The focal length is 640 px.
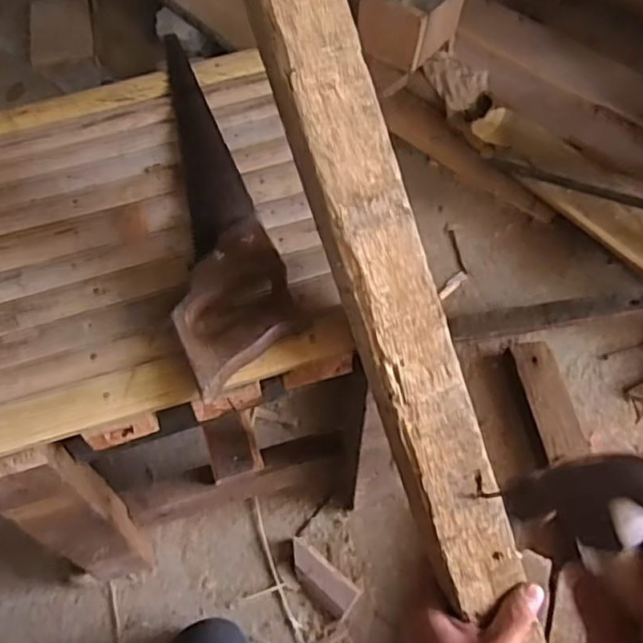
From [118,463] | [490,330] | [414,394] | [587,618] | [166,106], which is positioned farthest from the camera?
[490,330]

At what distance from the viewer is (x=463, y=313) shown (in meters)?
0.947

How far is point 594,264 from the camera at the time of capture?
38.94 inches

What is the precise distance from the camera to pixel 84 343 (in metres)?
0.477

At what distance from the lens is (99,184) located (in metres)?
0.569

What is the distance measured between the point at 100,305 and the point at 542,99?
904 mm

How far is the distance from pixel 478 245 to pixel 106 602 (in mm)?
728

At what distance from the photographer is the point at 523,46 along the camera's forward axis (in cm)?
114.8

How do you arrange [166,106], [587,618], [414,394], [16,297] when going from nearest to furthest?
[587,618]
[414,394]
[16,297]
[166,106]

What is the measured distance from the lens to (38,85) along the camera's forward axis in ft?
4.115

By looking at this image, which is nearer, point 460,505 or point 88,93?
point 460,505

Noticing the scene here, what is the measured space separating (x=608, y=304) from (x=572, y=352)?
0.293ft

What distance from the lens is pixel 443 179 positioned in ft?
3.565

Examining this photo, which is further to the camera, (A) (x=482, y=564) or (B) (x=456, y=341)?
(B) (x=456, y=341)

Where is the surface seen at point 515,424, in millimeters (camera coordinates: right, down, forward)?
(254, 136, 867)

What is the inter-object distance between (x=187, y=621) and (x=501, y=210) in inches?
29.88

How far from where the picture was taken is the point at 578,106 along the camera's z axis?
1100mm

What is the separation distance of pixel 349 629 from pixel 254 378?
42.1 centimetres

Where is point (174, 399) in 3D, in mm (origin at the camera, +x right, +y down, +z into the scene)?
(-109, 57, 464)

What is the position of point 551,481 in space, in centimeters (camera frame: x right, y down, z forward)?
(13.2, 9.2, 38.2)

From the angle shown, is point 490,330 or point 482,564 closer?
point 482,564

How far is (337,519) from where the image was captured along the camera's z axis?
31.70 inches

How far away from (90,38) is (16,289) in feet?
3.329
